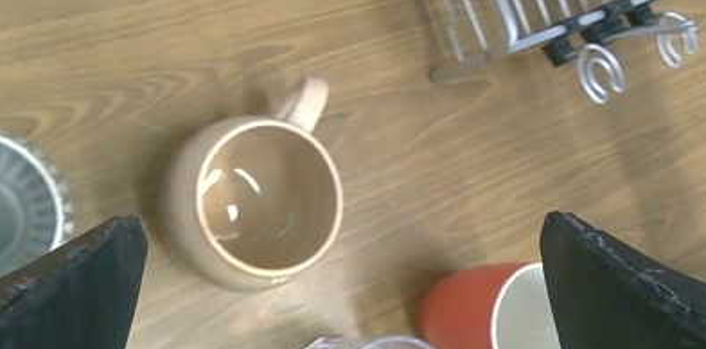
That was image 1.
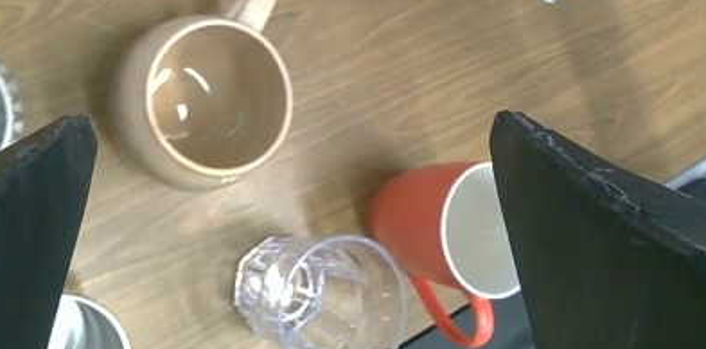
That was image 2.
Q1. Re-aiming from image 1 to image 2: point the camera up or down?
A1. down

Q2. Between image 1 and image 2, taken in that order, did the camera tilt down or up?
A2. down

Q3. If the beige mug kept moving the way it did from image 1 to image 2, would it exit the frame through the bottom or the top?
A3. the top

